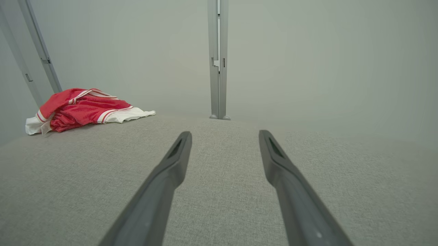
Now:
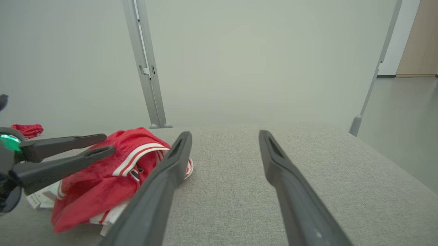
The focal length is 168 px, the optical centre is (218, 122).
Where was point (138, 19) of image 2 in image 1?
[218, 13]
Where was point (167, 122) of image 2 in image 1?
[226, 114]
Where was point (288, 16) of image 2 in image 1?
[385, 15]
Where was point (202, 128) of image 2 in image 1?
[272, 128]
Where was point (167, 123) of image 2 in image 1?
[226, 116]
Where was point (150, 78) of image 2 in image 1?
[218, 72]
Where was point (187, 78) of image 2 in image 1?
[255, 74]
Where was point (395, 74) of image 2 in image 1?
out of view
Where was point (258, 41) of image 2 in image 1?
[342, 41]
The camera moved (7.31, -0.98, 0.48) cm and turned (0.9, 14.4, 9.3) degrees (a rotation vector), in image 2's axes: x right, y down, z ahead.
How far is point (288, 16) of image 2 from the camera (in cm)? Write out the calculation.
In image 1: (385, 15)
Lens distortion: too large to triangulate
Depth ≈ 62.2 cm
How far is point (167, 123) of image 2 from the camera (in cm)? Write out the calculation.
In image 1: (226, 116)
Lens distortion: small
With the camera's turn undone = (226, 116) rotated by (-0.9, -14.4, -9.3) degrees = (183, 121)
Shift in x = 183 - 167 = 16 px
Pixels from centre = 183 - 218 = -35 px
Depth = (focal length × move right - pixels from centre × move ahead) / shift = (168 × 7.31 - (-35) × 0.48) / 16 = (1228.08 - (-16.8)) / 16 = 1244.88 / 16 = 77.8 cm
